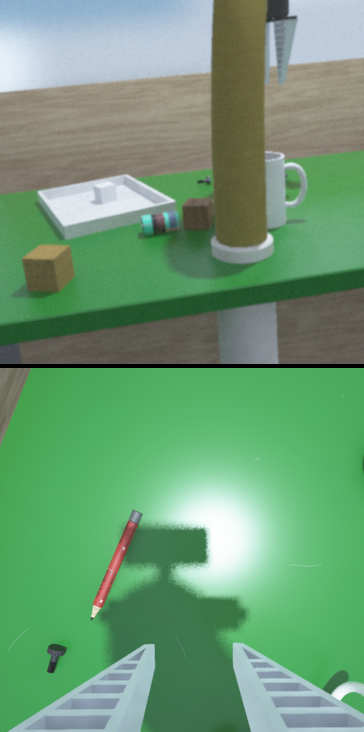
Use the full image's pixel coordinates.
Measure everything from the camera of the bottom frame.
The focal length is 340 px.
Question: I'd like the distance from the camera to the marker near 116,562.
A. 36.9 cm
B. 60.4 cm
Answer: A

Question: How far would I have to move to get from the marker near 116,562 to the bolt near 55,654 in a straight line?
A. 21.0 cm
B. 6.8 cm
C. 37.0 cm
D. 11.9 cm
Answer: D

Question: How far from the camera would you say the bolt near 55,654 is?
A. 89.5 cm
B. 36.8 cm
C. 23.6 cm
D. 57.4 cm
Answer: B

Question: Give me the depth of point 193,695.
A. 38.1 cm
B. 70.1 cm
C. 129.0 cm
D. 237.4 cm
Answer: A

